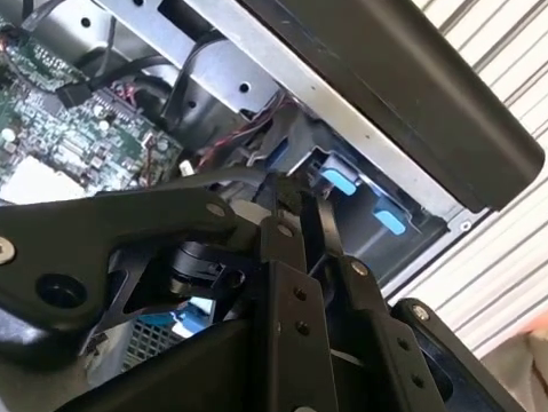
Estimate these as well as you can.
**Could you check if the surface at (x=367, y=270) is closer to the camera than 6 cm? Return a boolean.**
False

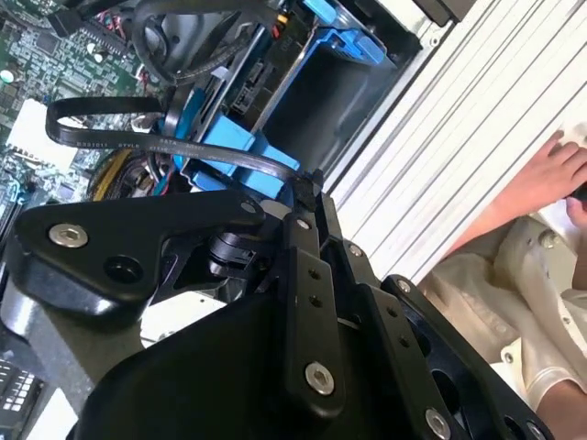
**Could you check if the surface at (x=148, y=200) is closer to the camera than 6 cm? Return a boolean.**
False

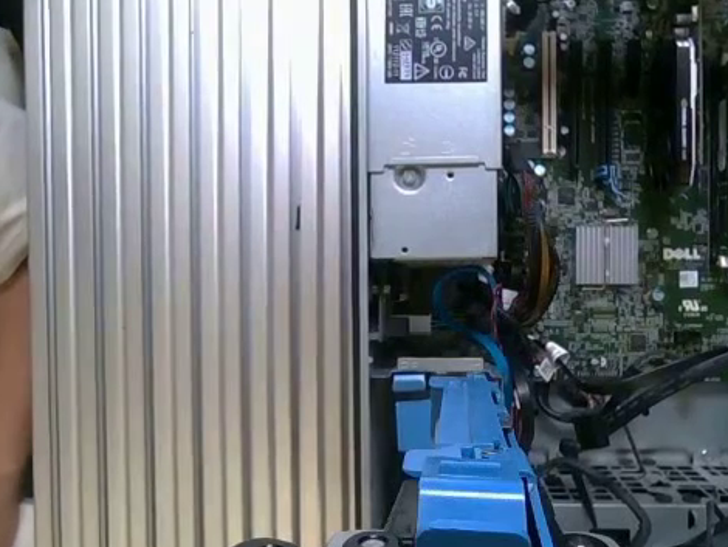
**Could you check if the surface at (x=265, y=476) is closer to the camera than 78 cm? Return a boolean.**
True

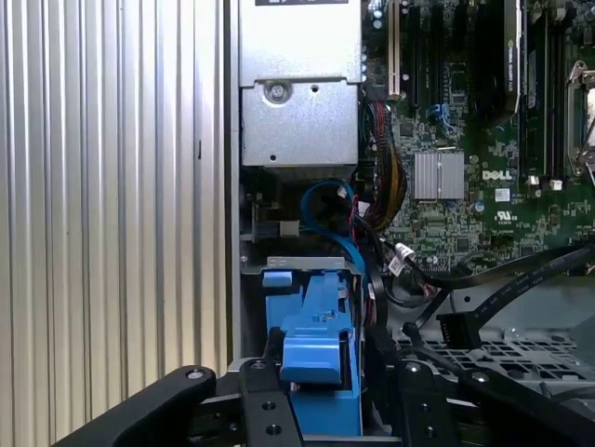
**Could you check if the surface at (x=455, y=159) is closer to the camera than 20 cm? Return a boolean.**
False

